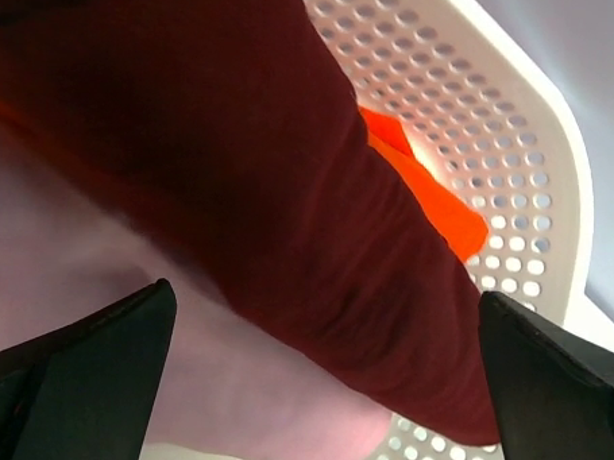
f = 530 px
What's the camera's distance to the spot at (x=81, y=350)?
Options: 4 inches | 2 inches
4 inches
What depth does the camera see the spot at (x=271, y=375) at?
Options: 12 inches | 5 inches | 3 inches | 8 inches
8 inches
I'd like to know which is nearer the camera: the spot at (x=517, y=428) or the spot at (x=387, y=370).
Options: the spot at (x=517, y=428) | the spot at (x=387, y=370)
the spot at (x=517, y=428)
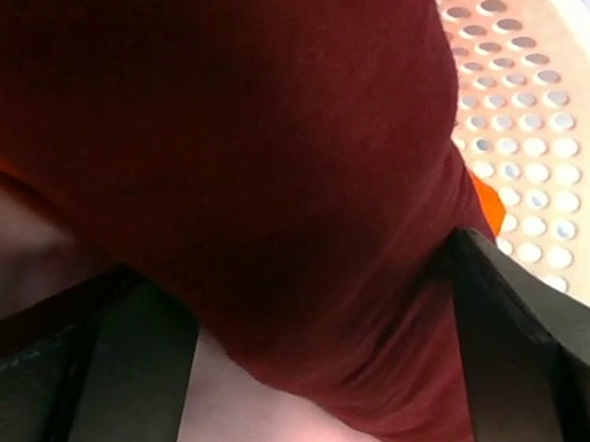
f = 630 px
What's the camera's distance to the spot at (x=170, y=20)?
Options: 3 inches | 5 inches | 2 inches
3 inches
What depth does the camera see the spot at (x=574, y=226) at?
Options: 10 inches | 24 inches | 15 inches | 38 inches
10 inches
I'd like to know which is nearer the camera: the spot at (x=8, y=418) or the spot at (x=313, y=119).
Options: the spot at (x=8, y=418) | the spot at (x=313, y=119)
the spot at (x=8, y=418)
